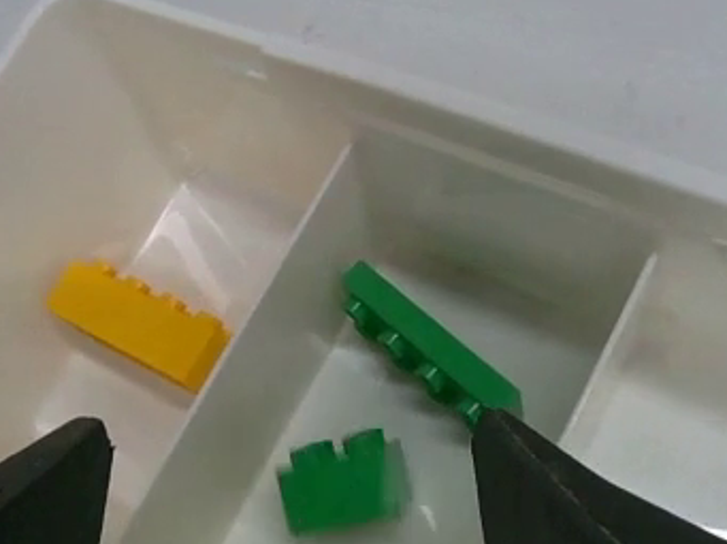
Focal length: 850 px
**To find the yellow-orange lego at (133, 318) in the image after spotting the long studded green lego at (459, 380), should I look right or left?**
Left.

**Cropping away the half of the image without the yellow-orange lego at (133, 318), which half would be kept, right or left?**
Left.

